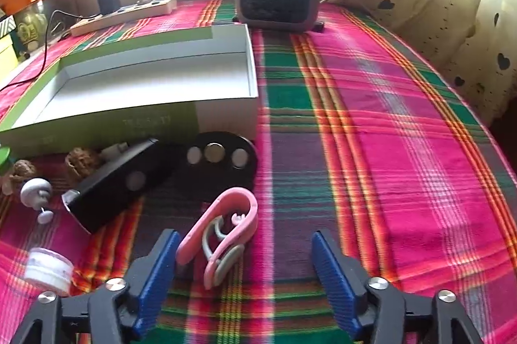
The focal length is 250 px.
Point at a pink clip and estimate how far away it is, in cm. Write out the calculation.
Location: (237, 202)
Opposite edges: (200, 218), (242, 251)
Apparent size = √((242 − 200)² + (251 − 218)²) = 53 px
Actual size ≈ 2.5 cm
Depth = focal length × actual size / apparent size = 250 × 2.5 / 53 = 11.8 cm
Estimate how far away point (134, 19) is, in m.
0.422
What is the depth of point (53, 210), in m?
0.137
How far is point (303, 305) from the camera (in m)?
0.102
